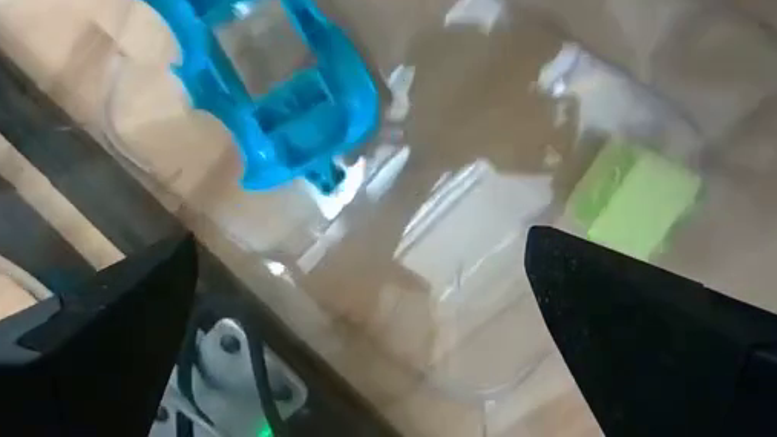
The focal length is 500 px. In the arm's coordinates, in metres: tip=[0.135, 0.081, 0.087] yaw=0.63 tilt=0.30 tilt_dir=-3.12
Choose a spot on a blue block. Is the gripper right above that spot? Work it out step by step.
Blue block: at (255, 39)
Going straight down, the gripper lands at: (406, 170)
Offset right in the picture ≈ -0.064 m
Offset up in the picture ≈ 0.054 m
Picture right, in the arm's axes = (cos(yaw), sin(yaw)) = (cos(0.63), sin(0.63)) = (0.808, 0.589)
Picture up, in the arm's axes = (-sin(yaw), cos(yaw)) = (-0.589, 0.808)
Move = offset right × picture right + offset up × picture up = -0.064 × (0.808, 0.589) + 0.054 × (-0.589, 0.808) = (-0.084, 0.006) m
Target = tip + move = (0.135, 0.081) + (-0.084, 0.006) = (0.051, 0.087) m
Length of the move = √((-0.084)² + 0.006²) = 0.084 m
Lined up (within 0.02 m)? 0.084 ≥ 0.02, so no
